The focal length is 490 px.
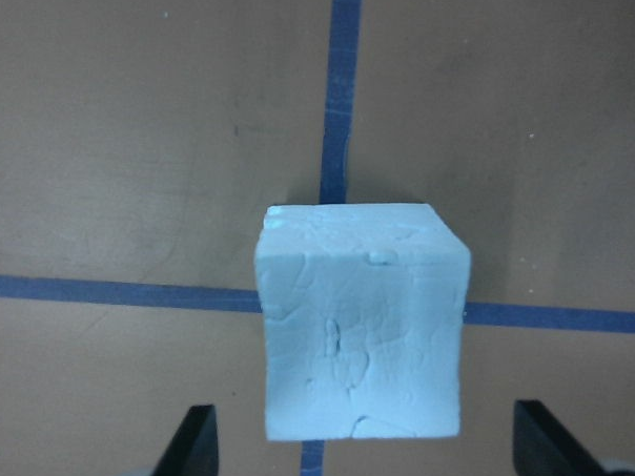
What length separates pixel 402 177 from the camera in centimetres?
18.1

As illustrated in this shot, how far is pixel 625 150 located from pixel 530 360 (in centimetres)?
9.2

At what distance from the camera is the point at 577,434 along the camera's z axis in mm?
218

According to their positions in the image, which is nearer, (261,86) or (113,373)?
(261,86)

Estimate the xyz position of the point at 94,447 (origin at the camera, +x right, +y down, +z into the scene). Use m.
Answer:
(-0.100, 0.094, 0.221)

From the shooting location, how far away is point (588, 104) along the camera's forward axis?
173mm

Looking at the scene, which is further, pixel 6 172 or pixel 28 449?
pixel 28 449

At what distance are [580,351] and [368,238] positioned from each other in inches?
4.87

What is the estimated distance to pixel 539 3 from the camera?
16.3 cm

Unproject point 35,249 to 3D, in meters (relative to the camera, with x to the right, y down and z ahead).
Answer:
(-0.109, 0.004, 0.191)

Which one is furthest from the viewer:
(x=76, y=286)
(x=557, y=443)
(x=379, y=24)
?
(x=76, y=286)

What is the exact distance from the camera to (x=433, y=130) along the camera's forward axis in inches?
6.92

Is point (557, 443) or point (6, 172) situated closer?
point (557, 443)

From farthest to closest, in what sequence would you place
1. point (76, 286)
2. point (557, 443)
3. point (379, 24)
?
1. point (76, 286)
2. point (379, 24)
3. point (557, 443)

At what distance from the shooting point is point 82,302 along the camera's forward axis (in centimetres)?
19.8

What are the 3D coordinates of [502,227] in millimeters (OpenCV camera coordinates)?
(71, -4, 187)

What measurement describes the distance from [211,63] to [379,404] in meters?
0.12

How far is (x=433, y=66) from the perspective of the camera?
0.17 meters

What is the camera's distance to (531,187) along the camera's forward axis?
0.598 feet

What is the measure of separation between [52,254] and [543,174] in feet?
0.62

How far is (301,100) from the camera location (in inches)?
6.80

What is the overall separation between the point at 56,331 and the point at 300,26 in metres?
0.15

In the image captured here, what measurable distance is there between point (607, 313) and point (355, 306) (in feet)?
0.41
